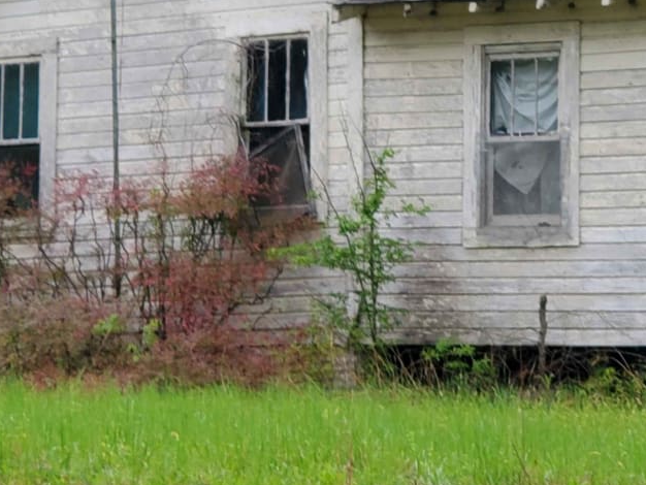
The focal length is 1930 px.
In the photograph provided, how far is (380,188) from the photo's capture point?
54.9 feet

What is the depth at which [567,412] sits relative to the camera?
13.2 metres

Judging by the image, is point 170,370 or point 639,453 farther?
point 170,370

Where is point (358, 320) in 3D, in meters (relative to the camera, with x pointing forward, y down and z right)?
(16.83, 0.68, 0.31)

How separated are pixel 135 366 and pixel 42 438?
200 inches

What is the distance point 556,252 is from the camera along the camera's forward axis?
1666 centimetres

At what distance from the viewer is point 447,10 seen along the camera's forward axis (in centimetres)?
1692

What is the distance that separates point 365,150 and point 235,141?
4.47 feet

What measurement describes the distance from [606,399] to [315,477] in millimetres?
5946

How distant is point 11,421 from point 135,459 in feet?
6.14

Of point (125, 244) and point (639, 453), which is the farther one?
point (125, 244)

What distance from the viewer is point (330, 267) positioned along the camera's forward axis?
17013 millimetres

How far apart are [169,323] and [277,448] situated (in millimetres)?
6299

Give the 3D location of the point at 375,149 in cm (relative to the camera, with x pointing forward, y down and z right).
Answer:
(1743, -85, 47)

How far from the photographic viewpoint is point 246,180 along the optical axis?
669 inches

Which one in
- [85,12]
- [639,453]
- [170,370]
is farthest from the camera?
[85,12]

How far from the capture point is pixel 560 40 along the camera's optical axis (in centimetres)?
1671

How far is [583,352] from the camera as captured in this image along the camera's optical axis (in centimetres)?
1763

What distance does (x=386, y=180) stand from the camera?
16848mm

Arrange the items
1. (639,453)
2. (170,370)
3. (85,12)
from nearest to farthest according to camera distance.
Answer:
(639,453), (170,370), (85,12)

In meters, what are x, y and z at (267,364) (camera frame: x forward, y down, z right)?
(16.18, 1.02, -0.46)

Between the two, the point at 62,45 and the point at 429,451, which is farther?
the point at 62,45

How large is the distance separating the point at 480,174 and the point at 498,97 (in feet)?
2.36
